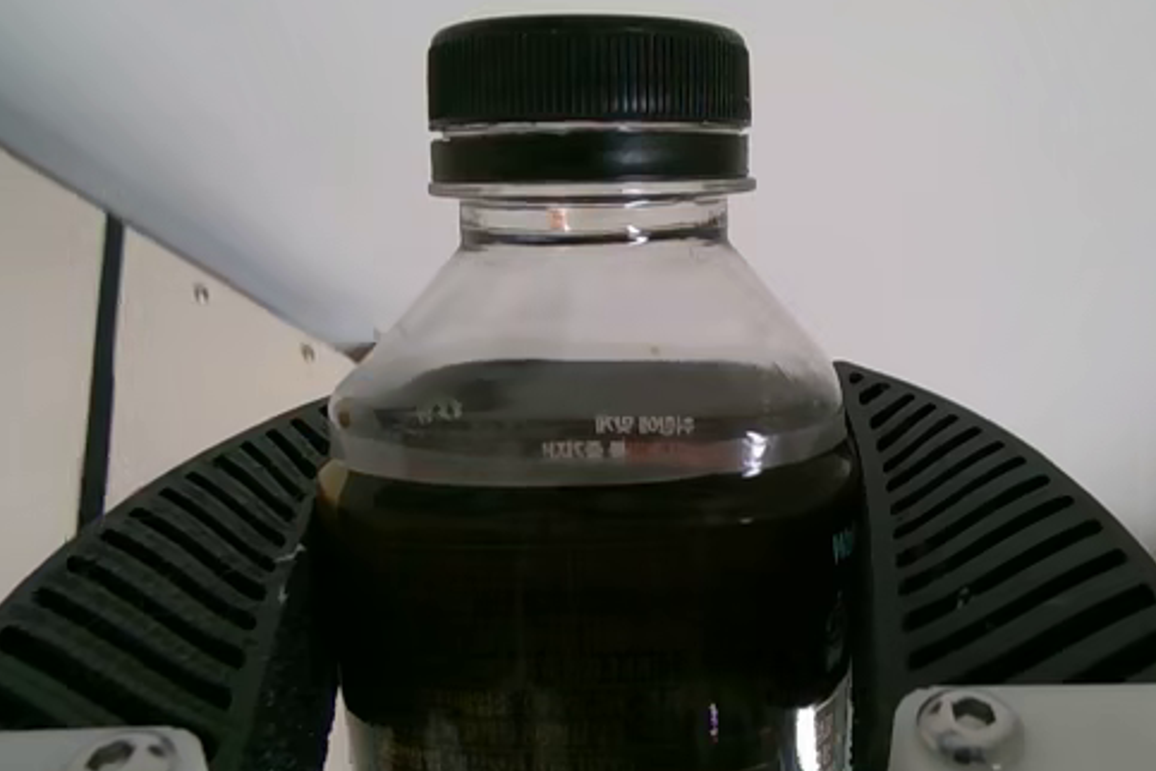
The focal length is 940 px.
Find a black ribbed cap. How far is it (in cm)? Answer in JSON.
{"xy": [544, 68], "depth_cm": 9.6}
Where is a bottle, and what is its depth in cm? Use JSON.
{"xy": [587, 487], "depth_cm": 8.9}
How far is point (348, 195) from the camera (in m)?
0.637
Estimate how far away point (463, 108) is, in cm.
9.9
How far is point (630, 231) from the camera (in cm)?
10.2
